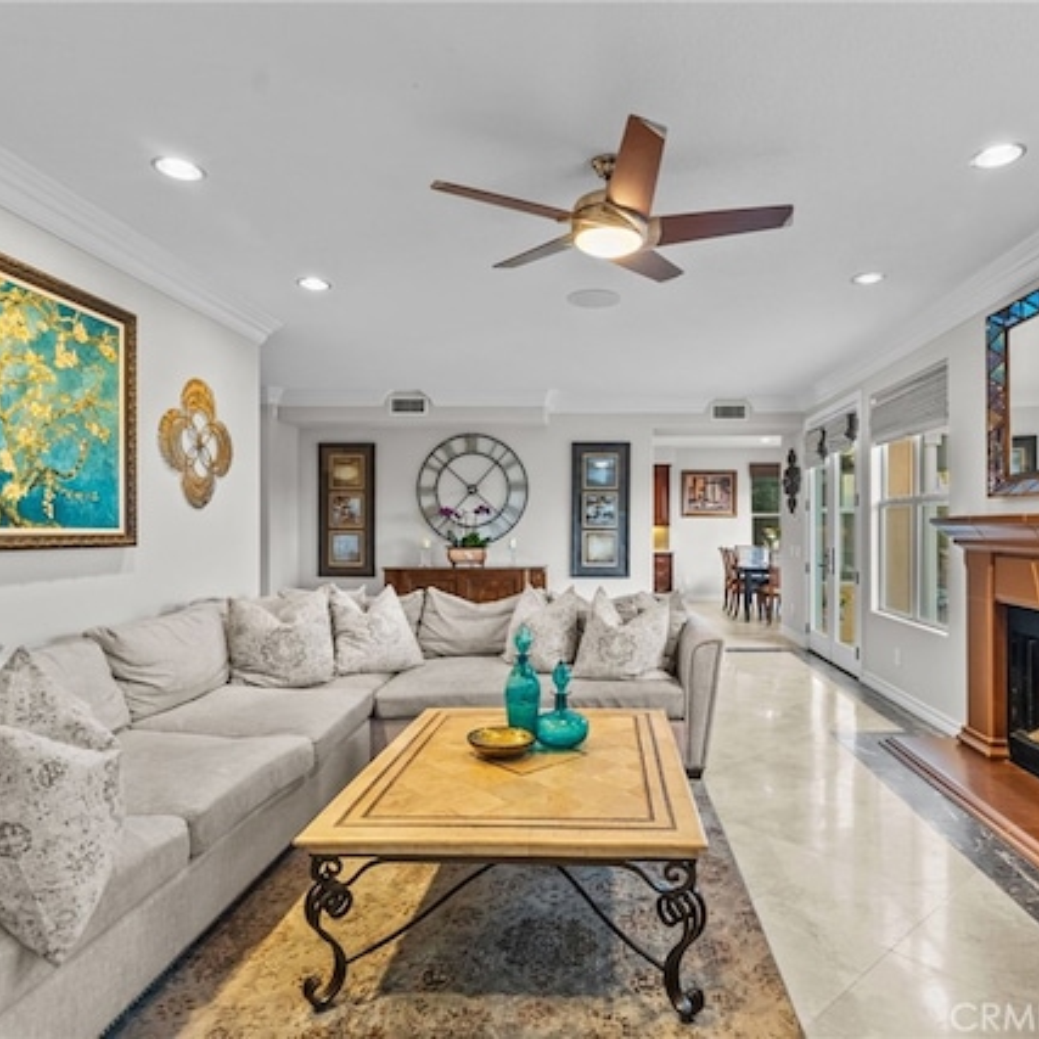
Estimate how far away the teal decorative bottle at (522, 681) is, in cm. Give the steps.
Opposite edges: (523, 625), (523, 730)
Real span ~ 37.3 cm
Span in the image = 730 - 625 = 105 px
Focal length ~ 670 px
Depth = focal length * real span / span in the image = 670 * 37.3 / 105 = 238.0 cm
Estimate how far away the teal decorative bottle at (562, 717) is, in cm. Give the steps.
Opposite edges: (569, 665), (543, 749)
Real span ~ 30.0 cm
Span in the image = sqrt((569 - 543)**2 + (749 - 665)**2) = 88 px
Depth = focal length * real span / span in the image = 670 * 30.0 / 88 = 228.4 cm
